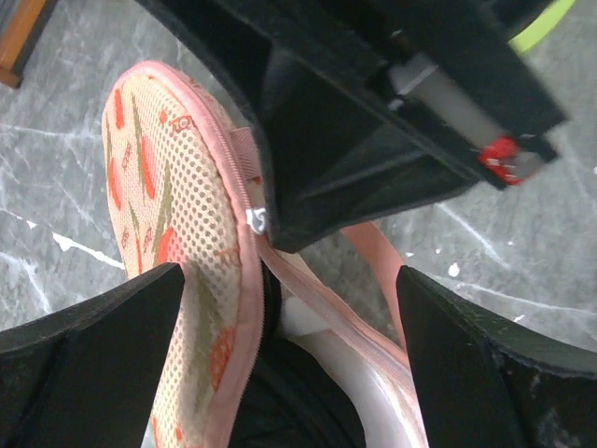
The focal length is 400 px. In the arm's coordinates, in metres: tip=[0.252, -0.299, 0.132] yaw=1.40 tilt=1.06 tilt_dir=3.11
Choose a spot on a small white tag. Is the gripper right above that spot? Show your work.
Small white tag: pixel (255, 214)
Going straight down, the gripper lands at: (295, 274)
Error right in the image ≈ -0.012 m
Error up in the image ≈ 0.021 m
Image right, in the arm's axes = (cos(yaw), sin(yaw)) = (cos(1.40), sin(1.40)) = (0.170, 0.985)
Image up, in the arm's axes = (-sin(yaw), cos(yaw)) = (-0.985, 0.170)
Move = error right × image right + error up × image up = -0.012 × (0.170, 0.985) + 0.021 × (-0.985, 0.170) = (-0.023, -0.008) m
New position = tip + move = (0.252, -0.299) + (-0.023, -0.008) = (0.229, -0.307) m
Distance to move = √((-0.023)² + (-0.008)²) = 0.024 m
Lined up (within 0.02 m)? 0.024 ≥ 0.02, so no
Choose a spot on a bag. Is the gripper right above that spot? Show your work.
Bag: pixel (186, 200)
Going straight down, the gripper lands at: (295, 274)
Error right in the image ≈ -0.041 m
Error up in the image ≈ 0.028 m
Image right, in the arm's axes = (cos(yaw), sin(yaw)) = (cos(1.40), sin(1.40)) = (0.170, 0.985)
Image up, in the arm's axes = (-sin(yaw), cos(yaw)) = (-0.985, 0.170)
Move = error right × image right + error up × image up = -0.041 × (0.170, 0.985) + 0.028 × (-0.985, 0.170) = (-0.035, -0.036) m
New position = tip + move = (0.252, -0.299) + (-0.035, -0.036) = (0.217, -0.335) m
Distance to move = √((-0.035)² + (-0.036)²) = 0.050 m
Lined up (within 0.02 m)? 0.050 ≥ 0.02, so no
